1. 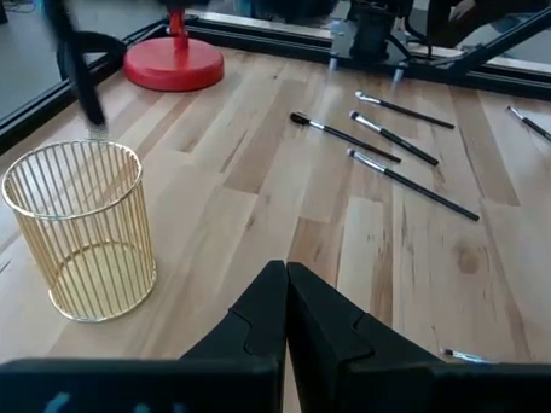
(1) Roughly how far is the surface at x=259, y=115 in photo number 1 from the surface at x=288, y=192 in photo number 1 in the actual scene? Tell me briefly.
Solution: Looks like 16.2 cm.
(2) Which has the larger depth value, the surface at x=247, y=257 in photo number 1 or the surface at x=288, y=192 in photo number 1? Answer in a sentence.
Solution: The farther one is the surface at x=288, y=192 in photo number 1.
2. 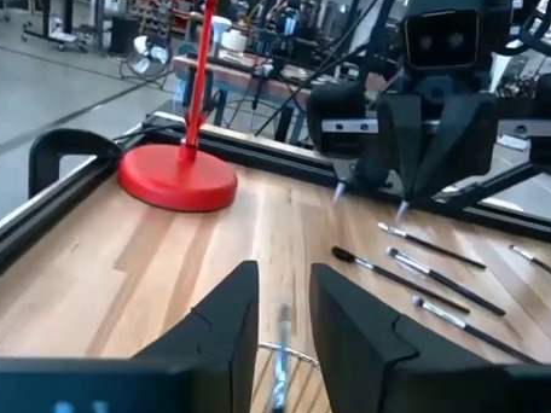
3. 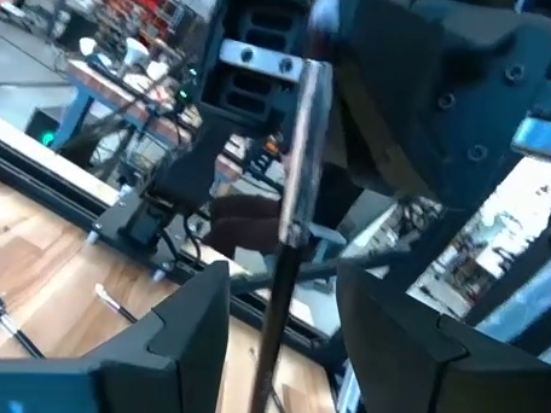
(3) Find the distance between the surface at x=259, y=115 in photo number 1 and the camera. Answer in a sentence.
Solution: I'd estimate 51.7 cm.
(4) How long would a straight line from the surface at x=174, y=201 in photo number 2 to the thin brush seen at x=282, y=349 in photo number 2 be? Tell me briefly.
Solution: Straight line: 21.5 cm.
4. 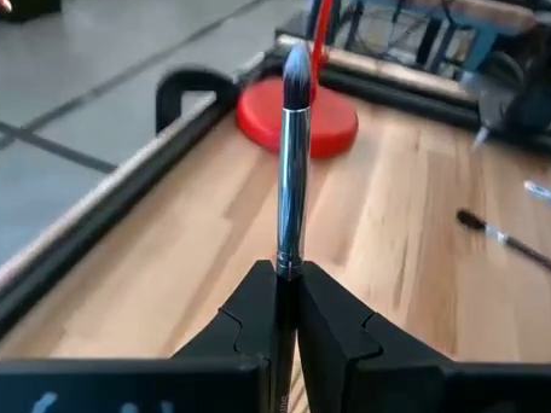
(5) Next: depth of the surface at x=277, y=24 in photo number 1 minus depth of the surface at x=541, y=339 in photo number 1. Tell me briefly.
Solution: 46.3 cm behind.
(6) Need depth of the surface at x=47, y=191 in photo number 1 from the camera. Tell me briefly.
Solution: Approximately 26.0 cm.
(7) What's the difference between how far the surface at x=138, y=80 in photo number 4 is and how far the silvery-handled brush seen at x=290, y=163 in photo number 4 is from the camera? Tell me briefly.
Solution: About 231.7 cm.
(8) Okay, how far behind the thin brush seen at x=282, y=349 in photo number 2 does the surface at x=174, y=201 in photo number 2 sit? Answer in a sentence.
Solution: The surface at x=174, y=201 in photo number 2 is 13.8 cm farther back.
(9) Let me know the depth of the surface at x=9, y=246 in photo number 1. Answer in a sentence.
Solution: That's 30.9 cm.
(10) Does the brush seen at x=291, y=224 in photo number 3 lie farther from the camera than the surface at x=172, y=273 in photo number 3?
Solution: No.
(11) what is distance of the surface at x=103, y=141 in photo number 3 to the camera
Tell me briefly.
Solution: Somewhere near 232.5 cm.
